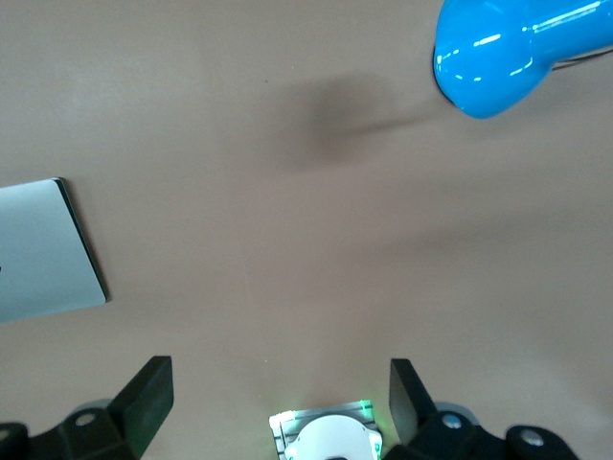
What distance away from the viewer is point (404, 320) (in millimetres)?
650

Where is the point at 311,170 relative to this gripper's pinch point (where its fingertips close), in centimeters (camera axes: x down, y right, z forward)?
(-15.3, 1.5, 40.1)

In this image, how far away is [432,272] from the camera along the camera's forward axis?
2.051ft

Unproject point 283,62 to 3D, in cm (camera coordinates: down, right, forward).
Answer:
(-23.7, -3.6, 51.9)

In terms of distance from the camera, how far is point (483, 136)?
562 mm

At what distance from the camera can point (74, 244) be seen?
0.575 m

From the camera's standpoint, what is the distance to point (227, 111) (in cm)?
53.5

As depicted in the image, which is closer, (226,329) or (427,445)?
(427,445)

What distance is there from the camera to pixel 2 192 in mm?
547

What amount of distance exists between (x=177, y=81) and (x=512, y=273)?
616mm

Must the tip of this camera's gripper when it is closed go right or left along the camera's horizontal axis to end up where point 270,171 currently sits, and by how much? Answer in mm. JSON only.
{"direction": "left", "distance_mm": 47}

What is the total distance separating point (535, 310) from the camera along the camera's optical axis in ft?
2.153

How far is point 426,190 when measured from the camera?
22.93 inches

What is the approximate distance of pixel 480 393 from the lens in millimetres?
704

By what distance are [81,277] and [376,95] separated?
54.0 cm

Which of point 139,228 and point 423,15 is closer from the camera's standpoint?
point 423,15

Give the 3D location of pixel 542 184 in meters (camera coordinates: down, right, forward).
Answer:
(-0.075, 0.374, 0.588)

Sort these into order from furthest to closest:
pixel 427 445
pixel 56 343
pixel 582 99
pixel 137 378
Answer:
pixel 56 343
pixel 582 99
pixel 137 378
pixel 427 445

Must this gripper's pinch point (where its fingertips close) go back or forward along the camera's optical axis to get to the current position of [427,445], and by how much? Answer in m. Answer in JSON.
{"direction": "back", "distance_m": 0.071}

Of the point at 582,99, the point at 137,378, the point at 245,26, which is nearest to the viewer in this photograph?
the point at 137,378

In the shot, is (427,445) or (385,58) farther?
(385,58)

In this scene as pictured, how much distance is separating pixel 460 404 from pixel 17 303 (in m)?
0.805

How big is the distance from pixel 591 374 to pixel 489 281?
0.304 metres

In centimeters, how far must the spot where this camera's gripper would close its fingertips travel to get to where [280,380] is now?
55.4

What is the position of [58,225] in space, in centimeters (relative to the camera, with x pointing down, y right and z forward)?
(-0.9, -38.4, 56.5)

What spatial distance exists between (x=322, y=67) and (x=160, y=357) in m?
0.479

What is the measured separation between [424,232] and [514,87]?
322 mm
